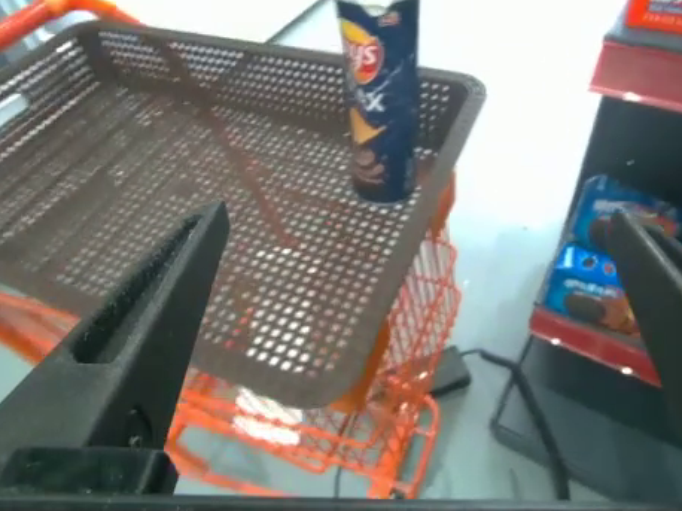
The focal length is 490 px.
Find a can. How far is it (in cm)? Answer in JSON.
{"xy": [375, 27], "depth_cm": 32.5}
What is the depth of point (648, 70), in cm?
39.8
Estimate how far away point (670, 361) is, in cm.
9.9
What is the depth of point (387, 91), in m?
0.359
